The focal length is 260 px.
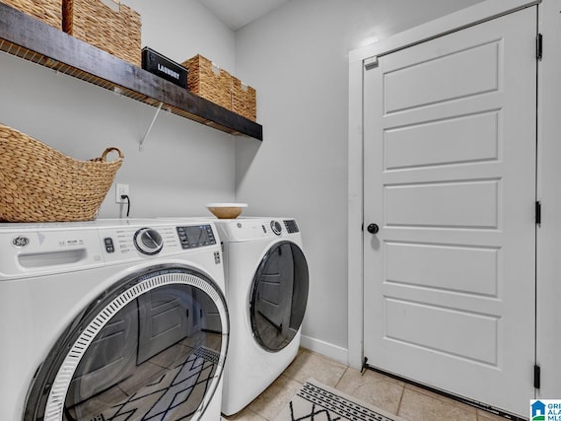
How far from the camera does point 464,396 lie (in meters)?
1.41

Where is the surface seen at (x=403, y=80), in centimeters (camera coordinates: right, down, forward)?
(70, -75, 154)

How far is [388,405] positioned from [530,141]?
56.9 inches

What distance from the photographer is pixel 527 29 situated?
4.13 feet

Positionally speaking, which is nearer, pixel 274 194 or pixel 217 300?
pixel 217 300

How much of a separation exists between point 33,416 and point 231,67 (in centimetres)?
238

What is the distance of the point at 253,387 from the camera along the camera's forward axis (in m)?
1.28

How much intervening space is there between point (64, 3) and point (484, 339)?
246 cm

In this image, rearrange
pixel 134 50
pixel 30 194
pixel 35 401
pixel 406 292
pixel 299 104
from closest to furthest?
pixel 35 401 → pixel 30 194 → pixel 134 50 → pixel 406 292 → pixel 299 104

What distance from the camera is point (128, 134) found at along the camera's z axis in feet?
4.91

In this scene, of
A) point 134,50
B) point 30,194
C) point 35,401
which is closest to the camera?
point 35,401

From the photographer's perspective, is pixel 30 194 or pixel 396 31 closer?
pixel 30 194

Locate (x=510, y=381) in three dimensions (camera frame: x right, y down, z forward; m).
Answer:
(1.10, 0.82, 1.31)

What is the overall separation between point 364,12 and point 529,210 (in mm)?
1445

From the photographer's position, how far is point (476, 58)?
4.48ft

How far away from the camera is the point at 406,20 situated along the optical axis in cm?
154

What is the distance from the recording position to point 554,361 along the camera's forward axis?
122cm

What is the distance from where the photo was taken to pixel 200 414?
3.13 ft

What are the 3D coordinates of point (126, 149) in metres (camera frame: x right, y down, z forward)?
(-0.89, -0.35, 1.48)

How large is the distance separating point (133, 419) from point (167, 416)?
0.39ft

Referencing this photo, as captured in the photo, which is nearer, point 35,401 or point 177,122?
point 35,401

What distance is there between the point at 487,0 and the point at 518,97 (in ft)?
1.68

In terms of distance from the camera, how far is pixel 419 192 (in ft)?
4.93
